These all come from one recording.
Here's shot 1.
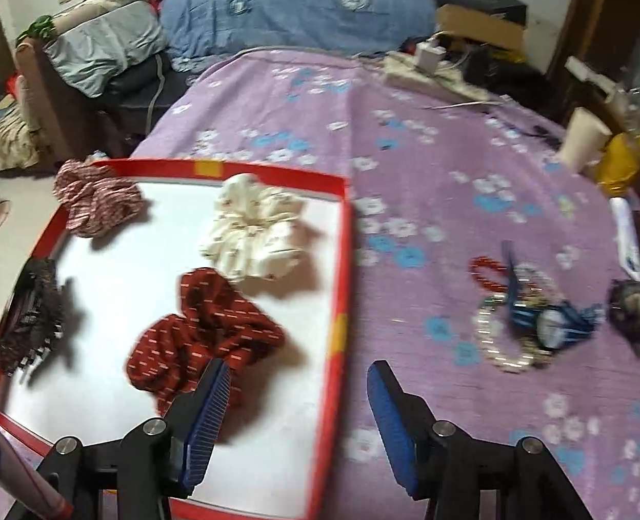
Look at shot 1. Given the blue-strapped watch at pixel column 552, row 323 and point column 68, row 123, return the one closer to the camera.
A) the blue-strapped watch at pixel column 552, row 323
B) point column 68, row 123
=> A
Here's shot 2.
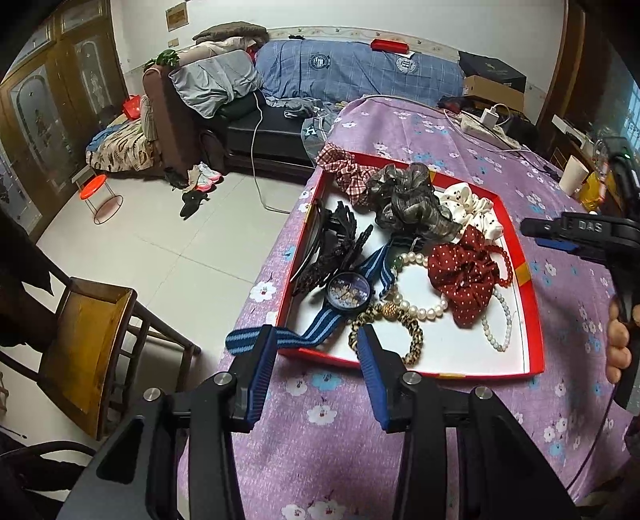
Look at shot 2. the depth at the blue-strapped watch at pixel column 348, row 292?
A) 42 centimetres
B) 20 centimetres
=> B
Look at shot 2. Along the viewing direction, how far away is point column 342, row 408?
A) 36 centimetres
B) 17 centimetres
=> B
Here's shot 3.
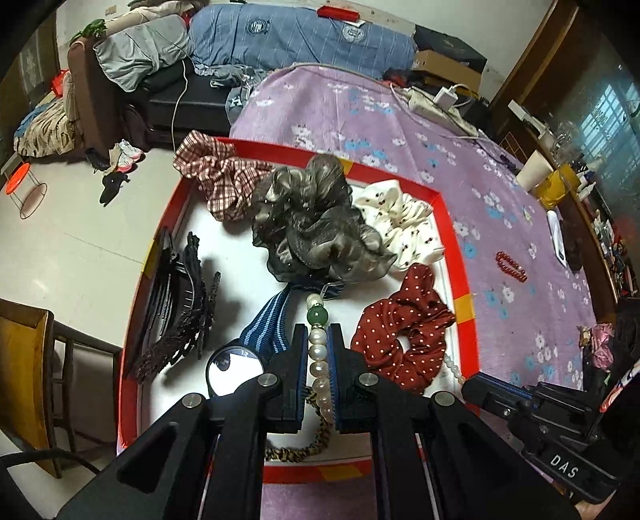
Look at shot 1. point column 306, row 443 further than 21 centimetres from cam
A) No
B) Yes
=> A
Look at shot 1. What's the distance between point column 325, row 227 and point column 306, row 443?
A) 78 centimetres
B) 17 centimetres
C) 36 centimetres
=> B
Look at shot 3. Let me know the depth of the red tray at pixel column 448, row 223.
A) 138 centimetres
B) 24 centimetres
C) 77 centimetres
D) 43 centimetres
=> B
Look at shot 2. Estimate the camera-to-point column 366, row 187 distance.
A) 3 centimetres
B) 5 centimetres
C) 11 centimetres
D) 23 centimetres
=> D
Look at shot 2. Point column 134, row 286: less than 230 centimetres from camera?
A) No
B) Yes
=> B
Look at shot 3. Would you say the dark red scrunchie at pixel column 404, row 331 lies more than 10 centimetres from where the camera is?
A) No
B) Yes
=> B
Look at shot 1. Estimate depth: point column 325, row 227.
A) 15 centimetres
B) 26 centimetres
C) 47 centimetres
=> B
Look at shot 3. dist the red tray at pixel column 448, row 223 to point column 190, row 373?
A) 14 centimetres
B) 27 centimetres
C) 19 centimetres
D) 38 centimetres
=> B
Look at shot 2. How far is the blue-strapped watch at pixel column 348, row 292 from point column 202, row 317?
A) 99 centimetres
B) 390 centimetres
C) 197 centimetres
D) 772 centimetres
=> A
